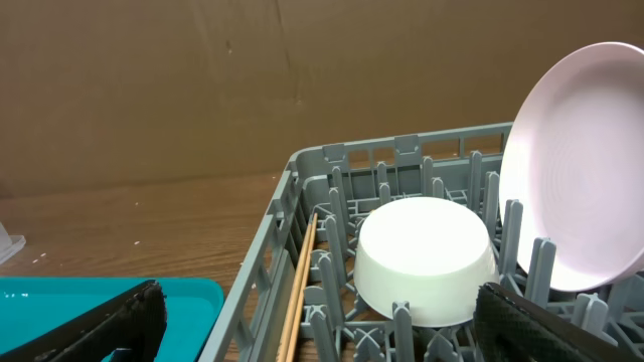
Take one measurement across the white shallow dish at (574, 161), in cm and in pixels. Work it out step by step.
Physical size ≈ 17.9 cm
Edges: (572, 53), (572, 291)
Size in the image = 291 - 53 = 238 px
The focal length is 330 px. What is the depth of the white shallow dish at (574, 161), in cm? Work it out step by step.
Depth = focal length · physical size / size in the image = 330 · 17.9 / 238 = 24.8 cm
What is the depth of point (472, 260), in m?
0.223
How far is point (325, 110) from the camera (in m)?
0.593
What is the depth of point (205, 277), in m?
0.401
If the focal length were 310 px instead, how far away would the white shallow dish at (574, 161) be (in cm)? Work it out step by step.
Depth = focal length · physical size / size in the image = 310 · 17.9 / 238 = 23.3 cm
